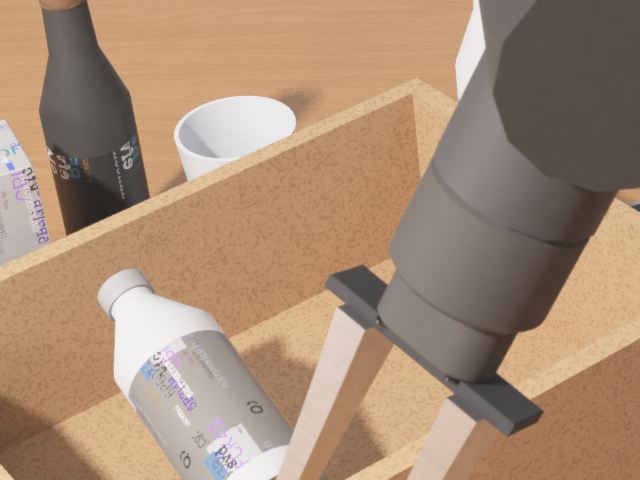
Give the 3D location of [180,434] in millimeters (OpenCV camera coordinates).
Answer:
(-74, 103, 1004)

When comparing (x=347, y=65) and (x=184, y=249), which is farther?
(x=347, y=65)

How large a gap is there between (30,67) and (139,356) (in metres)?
0.59

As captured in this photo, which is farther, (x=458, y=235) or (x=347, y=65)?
(x=347, y=65)

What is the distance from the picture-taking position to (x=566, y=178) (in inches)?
23.84

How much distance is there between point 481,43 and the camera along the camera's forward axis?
118.9cm

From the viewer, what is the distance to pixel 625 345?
99.7cm

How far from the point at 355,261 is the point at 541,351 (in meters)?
0.15

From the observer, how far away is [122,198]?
124.1 cm

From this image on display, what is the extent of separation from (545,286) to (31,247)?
56.5 cm

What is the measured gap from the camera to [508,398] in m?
0.67

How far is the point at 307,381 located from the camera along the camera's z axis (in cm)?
118.7

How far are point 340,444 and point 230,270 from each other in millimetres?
143

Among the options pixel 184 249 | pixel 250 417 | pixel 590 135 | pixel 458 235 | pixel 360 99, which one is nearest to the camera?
pixel 590 135

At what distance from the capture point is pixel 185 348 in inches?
40.27

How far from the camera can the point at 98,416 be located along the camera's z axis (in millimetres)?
1181

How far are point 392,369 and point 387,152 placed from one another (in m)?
0.15

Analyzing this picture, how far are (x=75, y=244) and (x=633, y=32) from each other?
1.992ft

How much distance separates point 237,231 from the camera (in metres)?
1.20

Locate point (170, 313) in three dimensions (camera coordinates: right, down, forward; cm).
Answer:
(-8.2, 4.0, 103.8)

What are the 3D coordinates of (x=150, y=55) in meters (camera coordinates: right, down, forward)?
(-0.139, -0.151, 1.558)

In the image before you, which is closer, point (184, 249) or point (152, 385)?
point (152, 385)

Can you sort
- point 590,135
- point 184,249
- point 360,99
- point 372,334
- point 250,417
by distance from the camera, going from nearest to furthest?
point 590,135 → point 372,334 → point 250,417 → point 184,249 → point 360,99
